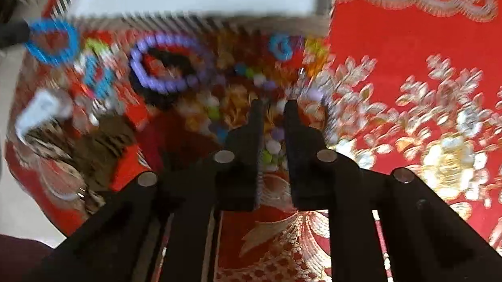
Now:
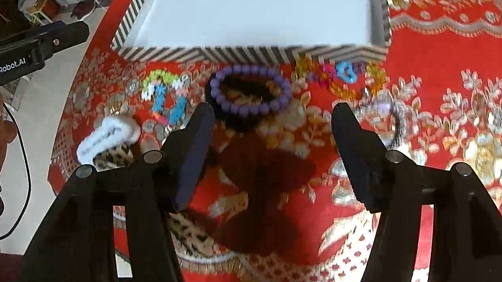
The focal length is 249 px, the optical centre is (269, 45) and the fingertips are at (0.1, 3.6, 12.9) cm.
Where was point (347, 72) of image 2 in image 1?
[281, 47]
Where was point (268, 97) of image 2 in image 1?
[188, 71]
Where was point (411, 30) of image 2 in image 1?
[368, 2]
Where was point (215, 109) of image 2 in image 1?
[133, 82]
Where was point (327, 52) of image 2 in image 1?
[254, 21]
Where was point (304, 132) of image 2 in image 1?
[226, 115]
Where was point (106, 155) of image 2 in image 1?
[37, 132]
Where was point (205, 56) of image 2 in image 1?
[129, 24]
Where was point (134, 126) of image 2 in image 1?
[66, 101]
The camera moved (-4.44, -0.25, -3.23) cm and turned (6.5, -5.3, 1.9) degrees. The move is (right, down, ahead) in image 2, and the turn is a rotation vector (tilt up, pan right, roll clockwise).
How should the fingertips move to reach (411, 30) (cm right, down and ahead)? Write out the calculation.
In image 1: (368, 2)
Lens distortion: too large to triangulate
Estimated depth ≈ 22.8 cm
Right of the camera ≈ 14.8 cm
Down from the camera ≈ -1.5 cm
From the fingertips = (right, down, depth) - fingertips = (14.8, -1.5, 22.8) - (0.1, 3.6, 12.9) = (14.7, -5.1, 9.9) cm
Is that point where the fingertips would close? no
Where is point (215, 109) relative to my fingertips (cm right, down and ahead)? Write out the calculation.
In image 1: (133, 82)
Lens distortion: too large to triangulate
Estimated depth ≈ 22.6 cm
Right of the camera ≈ -5.1 cm
Down from the camera ≈ 6.1 cm
From the fingertips = (right, down, depth) - fingertips = (-5.1, 6.1, 22.6) - (0.1, 3.6, 12.9) = (-5.2, 2.5, 9.7) cm
Is that point where the fingertips would close? no
